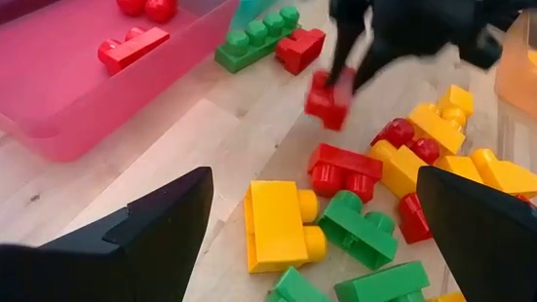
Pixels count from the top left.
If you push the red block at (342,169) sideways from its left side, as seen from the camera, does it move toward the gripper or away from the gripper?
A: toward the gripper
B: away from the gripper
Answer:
B
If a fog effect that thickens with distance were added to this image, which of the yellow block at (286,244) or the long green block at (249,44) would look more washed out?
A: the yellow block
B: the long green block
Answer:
B
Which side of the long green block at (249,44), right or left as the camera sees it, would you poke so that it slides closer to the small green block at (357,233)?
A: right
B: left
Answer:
B
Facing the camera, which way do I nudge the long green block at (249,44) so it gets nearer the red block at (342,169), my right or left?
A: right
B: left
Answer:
B
